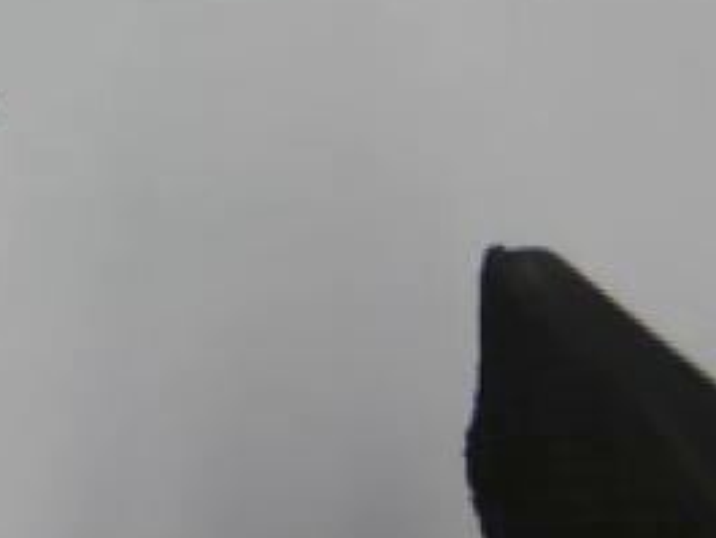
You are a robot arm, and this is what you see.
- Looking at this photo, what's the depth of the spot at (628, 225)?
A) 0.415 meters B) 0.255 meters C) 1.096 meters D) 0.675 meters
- A
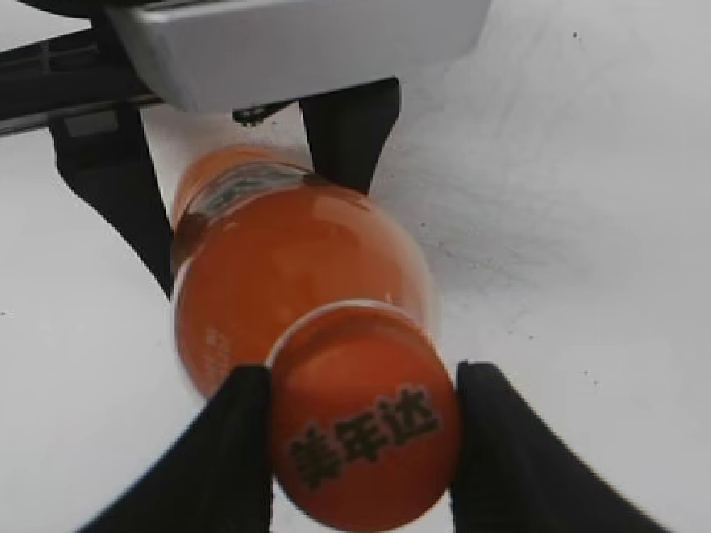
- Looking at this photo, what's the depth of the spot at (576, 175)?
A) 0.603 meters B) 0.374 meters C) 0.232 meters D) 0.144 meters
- B
